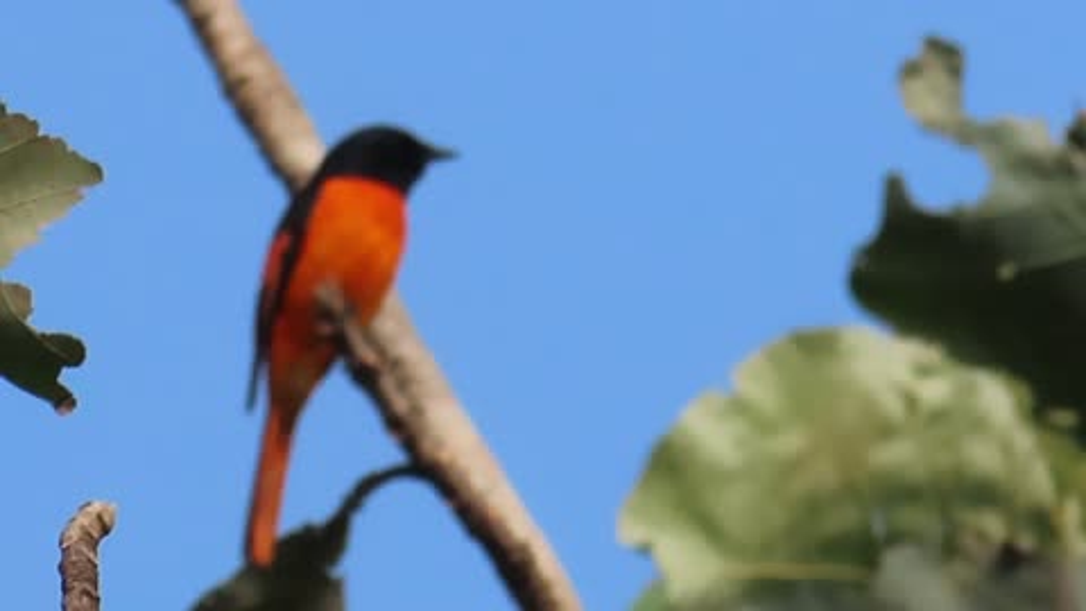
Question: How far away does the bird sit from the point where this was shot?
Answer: 45.6 in.

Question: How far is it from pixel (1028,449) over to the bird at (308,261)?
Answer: 23.0 in.

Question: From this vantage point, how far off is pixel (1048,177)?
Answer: 24.3 in.

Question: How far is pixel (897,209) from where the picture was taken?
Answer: 24.1 in.

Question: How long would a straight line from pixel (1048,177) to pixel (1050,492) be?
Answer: 2.3 in.

